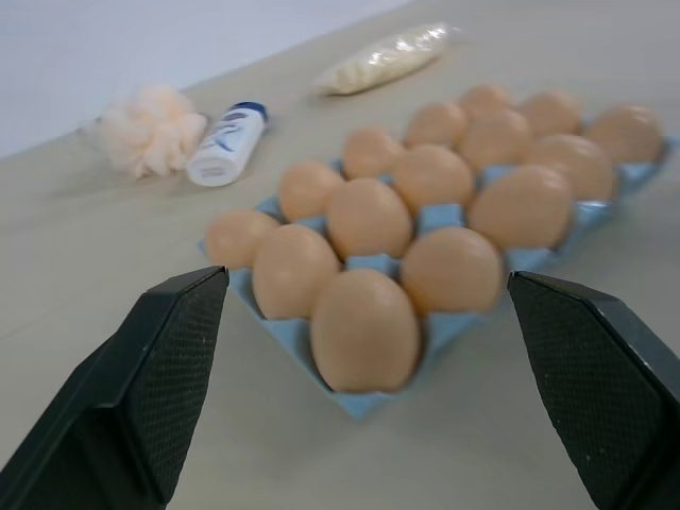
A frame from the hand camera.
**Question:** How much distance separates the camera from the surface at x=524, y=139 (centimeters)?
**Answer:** Estimated at 23.5cm.

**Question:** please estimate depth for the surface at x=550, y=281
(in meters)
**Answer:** It's roughly 0.091m from the lens.

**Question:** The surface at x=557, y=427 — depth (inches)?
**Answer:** 3.2in, roughly.

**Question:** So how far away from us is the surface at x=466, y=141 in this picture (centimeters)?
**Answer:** 25.1cm or so.

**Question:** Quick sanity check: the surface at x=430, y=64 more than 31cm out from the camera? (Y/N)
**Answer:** Y

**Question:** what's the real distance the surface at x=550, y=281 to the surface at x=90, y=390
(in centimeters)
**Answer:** Just about 8.8cm.

